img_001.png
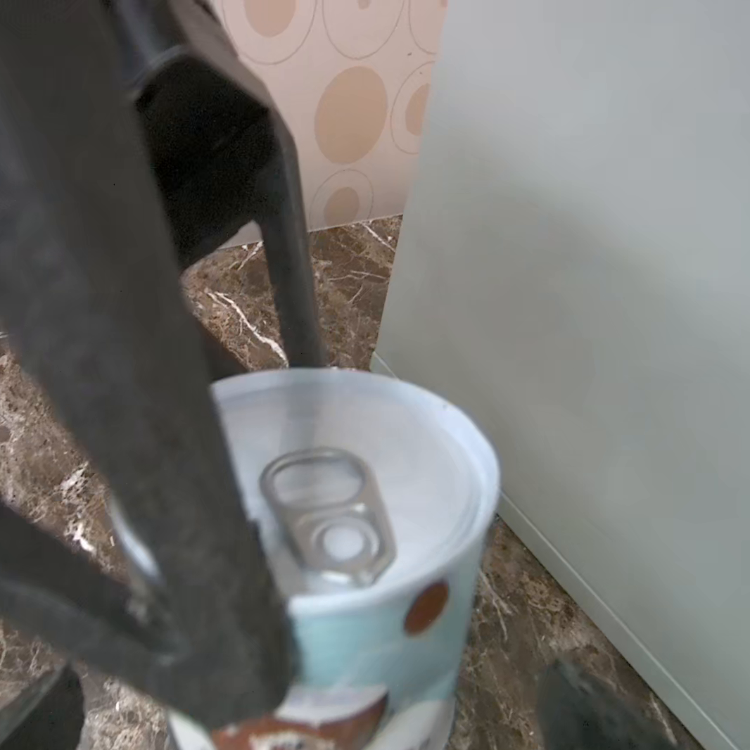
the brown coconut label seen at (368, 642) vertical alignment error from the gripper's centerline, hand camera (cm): up: 3.2
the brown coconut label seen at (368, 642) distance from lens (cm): 6.5
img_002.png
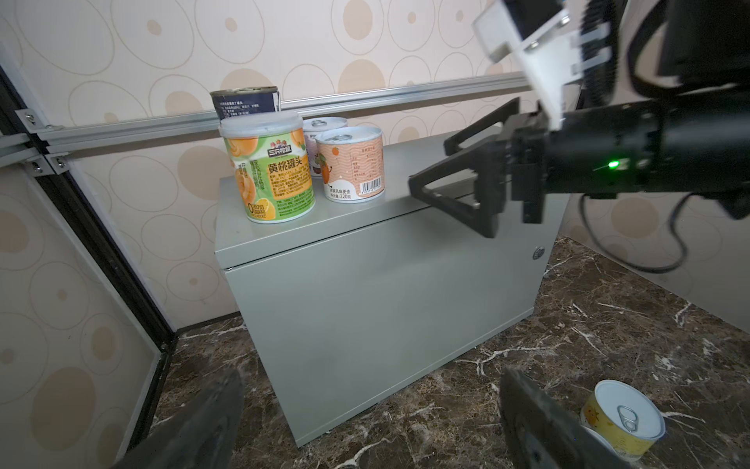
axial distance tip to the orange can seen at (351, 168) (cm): 21.2
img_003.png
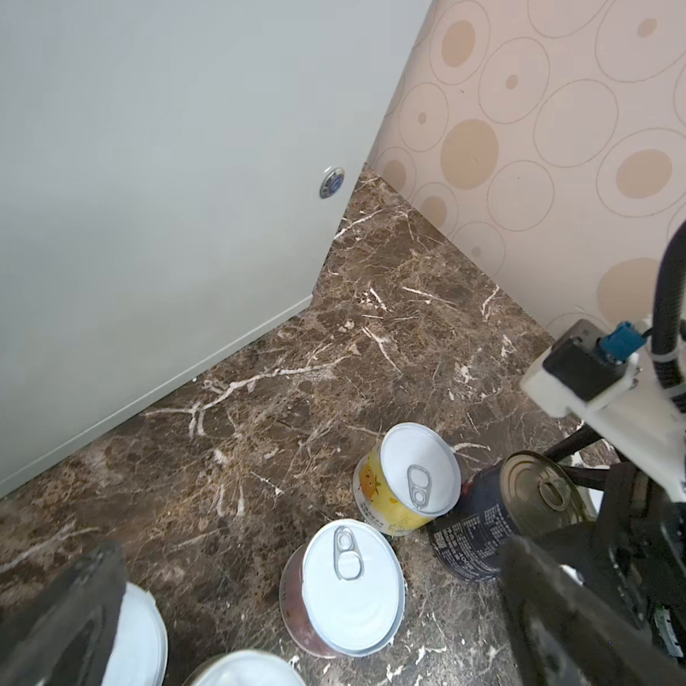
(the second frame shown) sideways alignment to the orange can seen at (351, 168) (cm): left: 1.8
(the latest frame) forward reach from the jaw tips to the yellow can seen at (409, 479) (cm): 17.4
